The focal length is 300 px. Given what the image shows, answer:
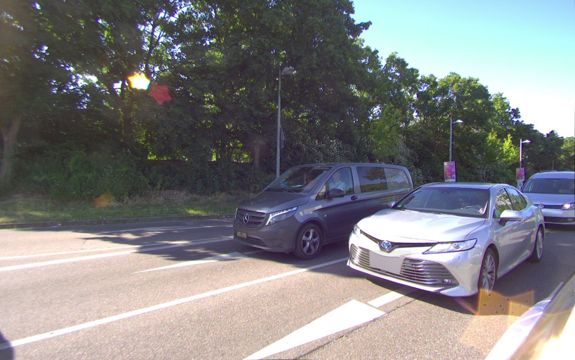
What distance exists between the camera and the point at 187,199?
1340cm

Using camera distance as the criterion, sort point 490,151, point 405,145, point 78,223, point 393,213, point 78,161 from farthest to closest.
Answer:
point 490,151, point 405,145, point 78,161, point 78,223, point 393,213

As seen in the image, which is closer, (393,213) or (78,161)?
(393,213)

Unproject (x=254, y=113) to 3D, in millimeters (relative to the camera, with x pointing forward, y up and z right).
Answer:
(13993, 2854, -1369)

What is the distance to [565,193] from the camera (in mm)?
9305

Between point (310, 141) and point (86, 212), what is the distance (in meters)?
13.5

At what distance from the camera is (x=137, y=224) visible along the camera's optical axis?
30.7 feet

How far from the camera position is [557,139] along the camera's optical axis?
159ft

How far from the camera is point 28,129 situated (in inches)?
572

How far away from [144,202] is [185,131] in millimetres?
3283

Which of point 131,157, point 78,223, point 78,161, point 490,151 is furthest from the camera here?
point 490,151

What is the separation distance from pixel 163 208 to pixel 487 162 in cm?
3874

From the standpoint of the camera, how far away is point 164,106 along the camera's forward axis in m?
11.7

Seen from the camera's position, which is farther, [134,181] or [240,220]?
[134,181]

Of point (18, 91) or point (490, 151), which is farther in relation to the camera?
point (490, 151)

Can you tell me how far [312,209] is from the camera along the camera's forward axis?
557 cm

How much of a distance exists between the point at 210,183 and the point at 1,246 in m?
8.63

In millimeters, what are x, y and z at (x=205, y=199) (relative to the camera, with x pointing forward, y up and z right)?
(13560, -1024, -3566)

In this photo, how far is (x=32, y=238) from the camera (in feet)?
23.0

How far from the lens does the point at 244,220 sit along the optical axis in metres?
6.00

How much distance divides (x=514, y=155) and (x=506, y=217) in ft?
160

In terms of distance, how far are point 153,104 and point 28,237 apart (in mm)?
6098

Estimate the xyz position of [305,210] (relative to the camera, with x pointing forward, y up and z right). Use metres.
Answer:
(5.53, -0.61, 0.41)
